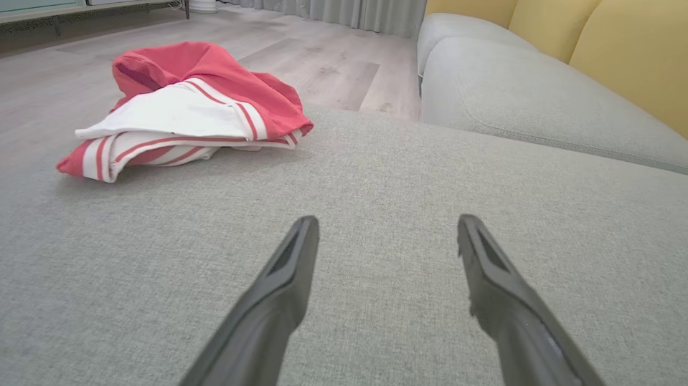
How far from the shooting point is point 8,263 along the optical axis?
0.711ft

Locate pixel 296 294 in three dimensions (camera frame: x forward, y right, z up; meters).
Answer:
(0.082, -0.011, -0.024)

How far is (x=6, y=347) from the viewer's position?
0.583ft

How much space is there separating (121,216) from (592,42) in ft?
5.426

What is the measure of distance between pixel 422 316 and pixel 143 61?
13.32 inches

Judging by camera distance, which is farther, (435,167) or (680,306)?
(435,167)

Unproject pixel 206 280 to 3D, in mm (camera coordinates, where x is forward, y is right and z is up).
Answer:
(212, -79, -51)

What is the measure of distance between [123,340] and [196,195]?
11.6 cm

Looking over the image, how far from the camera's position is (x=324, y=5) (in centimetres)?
352.4

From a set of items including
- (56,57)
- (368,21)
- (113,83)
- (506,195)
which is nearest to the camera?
(506,195)

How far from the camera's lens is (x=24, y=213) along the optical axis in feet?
0.831

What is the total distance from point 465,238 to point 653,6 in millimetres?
1408

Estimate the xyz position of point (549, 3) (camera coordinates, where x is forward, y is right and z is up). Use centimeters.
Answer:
(177.2, 111.2, 103.6)

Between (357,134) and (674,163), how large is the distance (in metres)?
0.636

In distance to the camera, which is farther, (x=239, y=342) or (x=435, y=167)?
(x=435, y=167)

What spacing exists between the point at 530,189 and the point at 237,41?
2.371 metres

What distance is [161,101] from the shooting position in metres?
0.303

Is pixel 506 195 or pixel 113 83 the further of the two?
pixel 113 83

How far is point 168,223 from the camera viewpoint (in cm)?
24.8

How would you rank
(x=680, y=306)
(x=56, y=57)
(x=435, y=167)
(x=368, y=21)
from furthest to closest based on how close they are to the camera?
1. (x=368, y=21)
2. (x=56, y=57)
3. (x=435, y=167)
4. (x=680, y=306)

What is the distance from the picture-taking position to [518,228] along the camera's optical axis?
10.43 inches

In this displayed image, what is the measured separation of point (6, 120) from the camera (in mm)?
1123

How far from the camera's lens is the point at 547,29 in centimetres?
171.8
